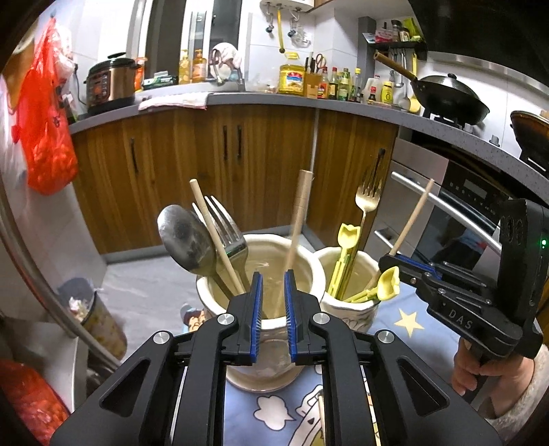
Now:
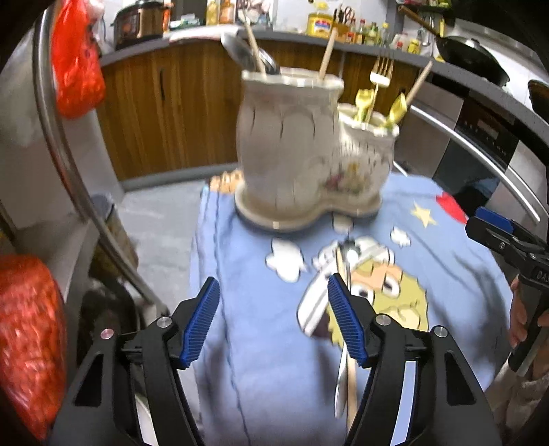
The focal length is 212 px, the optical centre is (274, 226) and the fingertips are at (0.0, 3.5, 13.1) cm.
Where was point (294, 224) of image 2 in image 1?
[277, 385]
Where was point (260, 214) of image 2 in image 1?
[246, 383]
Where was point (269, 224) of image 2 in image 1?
[254, 390]
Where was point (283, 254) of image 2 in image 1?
[270, 408]
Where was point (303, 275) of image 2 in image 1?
[289, 423]
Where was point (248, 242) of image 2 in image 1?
[237, 398]
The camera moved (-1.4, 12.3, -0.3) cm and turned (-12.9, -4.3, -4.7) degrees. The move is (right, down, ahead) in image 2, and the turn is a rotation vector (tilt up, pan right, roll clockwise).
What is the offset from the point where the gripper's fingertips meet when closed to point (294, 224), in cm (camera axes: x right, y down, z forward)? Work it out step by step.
Match in image 1: (277, 385)
Lens distortion: too large to triangulate
Depth by eye ≈ 20.6 cm
Right of the camera = (x − centre x) × depth / focal length = (294 − 274) × 20.6 / 212 = 1.9 cm
Down from the camera = (y − centre y) × depth / focal length = (224 − 226) × 20.6 / 212 = -0.2 cm
Offset = (right, down, depth) − fingertips = (1.9, -0.2, 20.6) − (0.0, 3.5, 13.1) = (1.9, -3.7, 7.5) cm
If I closed now, would that point be between the fingertips? no
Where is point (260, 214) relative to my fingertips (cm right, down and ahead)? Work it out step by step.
Match in image 1: (246, 383)
Lens distortion: too large to triangulate
Depth by eye ≈ 21.0 cm
Right of the camera = (x − centre x) × depth / focal length = (260 − 274) × 21.0 / 212 = -1.4 cm
Down from the camera = (y − centre y) × depth / focal length = (214 − 226) × 21.0 / 212 = -1.2 cm
Offset = (right, down, depth) − fingertips = (-1.4, -1.2, 21.0) − (0.0, 3.5, 13.1) = (-1.4, -4.7, 7.9) cm
If I closed now, would that point be between the fingertips? no
